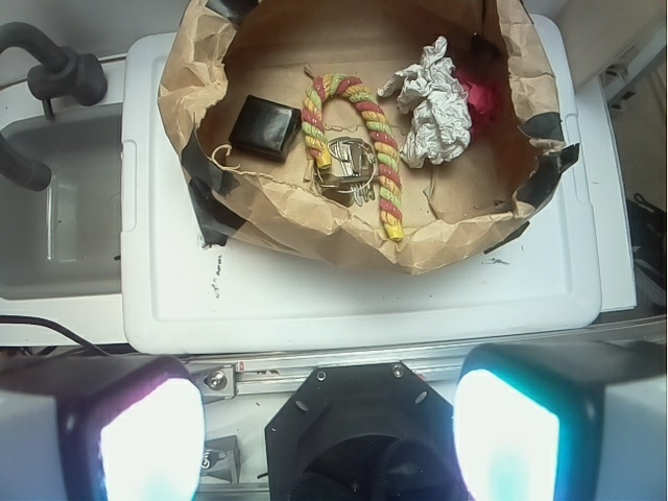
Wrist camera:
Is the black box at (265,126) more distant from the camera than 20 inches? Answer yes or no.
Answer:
no
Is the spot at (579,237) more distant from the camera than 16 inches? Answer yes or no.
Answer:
no
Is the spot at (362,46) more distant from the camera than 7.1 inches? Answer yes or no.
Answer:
yes
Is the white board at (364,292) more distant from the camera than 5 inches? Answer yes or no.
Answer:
yes
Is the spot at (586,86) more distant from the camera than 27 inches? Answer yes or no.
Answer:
no
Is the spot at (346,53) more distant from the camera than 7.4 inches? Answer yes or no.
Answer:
yes
